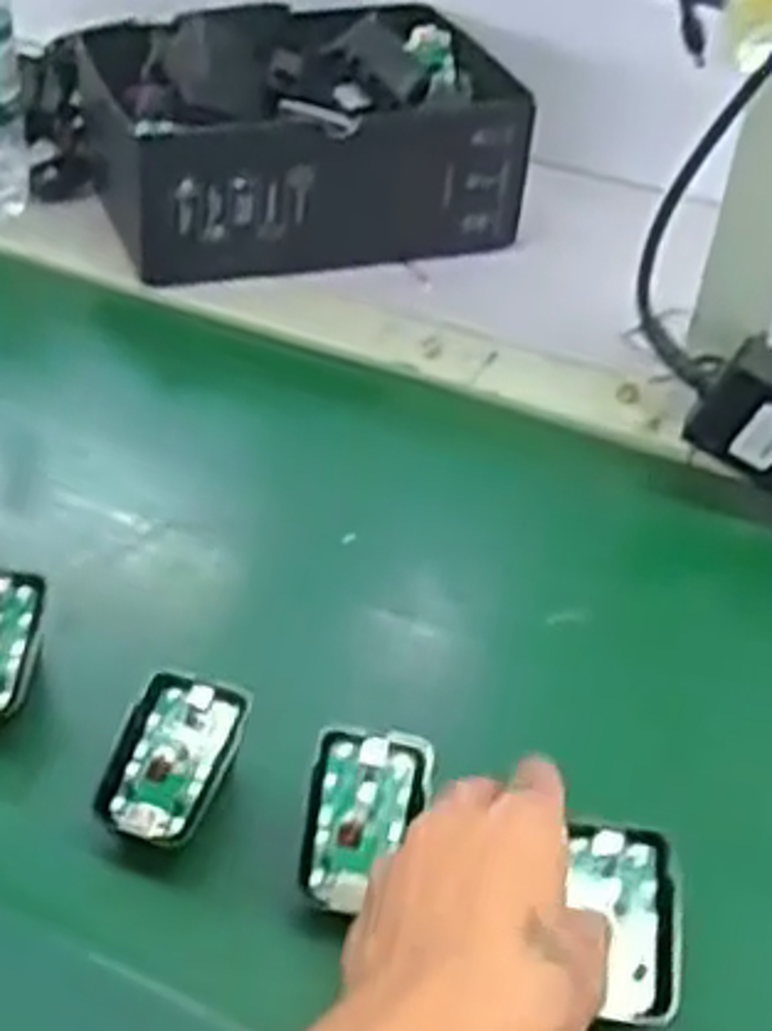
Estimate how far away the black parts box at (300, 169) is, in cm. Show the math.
Opposite edges: (93, 158), (535, 113)
Actual size ≈ 27.3 cm
Apparent size = √((535 − 93)² + (158 − 113)²) = 444 px
Focal length ≈ 1410 px
Distance from the camera = focal length × actual size / apparent size = 1410 × 27.3 / 444 = 86.7 cm
